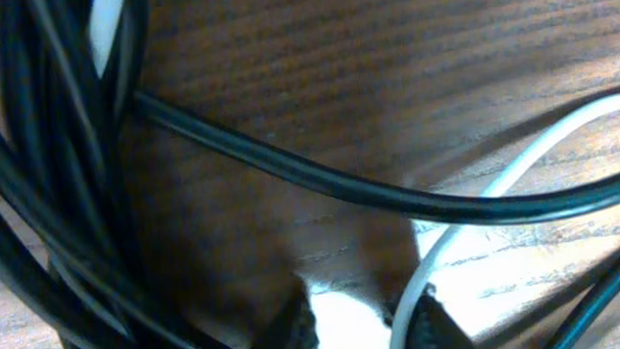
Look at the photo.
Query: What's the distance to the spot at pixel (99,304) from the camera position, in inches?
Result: 3.0 inches.
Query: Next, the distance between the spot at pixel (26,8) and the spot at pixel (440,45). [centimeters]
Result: 6.3 centimeters.
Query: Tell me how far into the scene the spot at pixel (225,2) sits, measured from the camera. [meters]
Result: 0.073 meters.
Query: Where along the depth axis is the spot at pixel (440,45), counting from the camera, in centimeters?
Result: 7.7 centimeters.
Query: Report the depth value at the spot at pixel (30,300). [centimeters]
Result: 7.2 centimeters.
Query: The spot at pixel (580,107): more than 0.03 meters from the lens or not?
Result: Yes.
